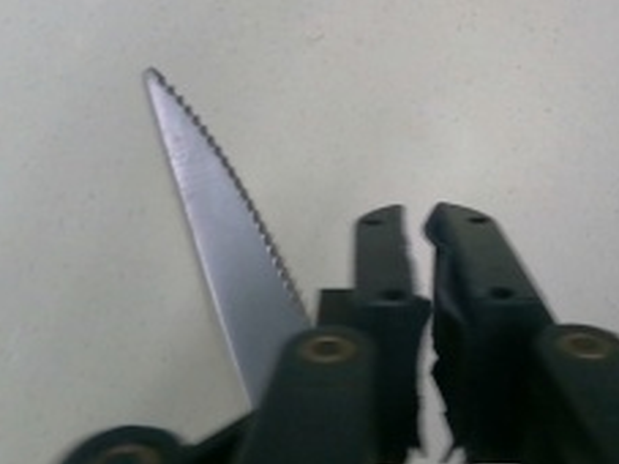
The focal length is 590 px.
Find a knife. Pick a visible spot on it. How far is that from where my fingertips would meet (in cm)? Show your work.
Where the fingertips would meet: at (432, 312), depth ≈ 11.2 cm
Knife: at (216, 216), depth ≈ 13.8 cm
Forward = object depth − fingertip depth = 13.8 − 11.2 = 2.6 cm
Right of the fingertips ≈ -4.8 cm
Down from the fingertips ≈ -2.1 cm
Distance = √(forward² + right² + down²) = √(2.6² + (-4.8)² + (-2.1)²) = 5.8 cm
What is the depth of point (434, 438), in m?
0.143
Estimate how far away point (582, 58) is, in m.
0.157
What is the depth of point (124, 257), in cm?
13.5
